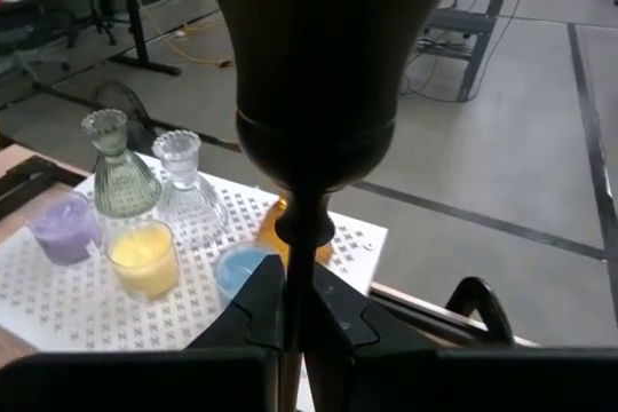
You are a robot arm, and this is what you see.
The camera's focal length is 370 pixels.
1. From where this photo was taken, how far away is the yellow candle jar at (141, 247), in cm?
Around 28.5 centimetres.
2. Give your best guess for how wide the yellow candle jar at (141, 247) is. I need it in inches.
About 1.8 inches across.
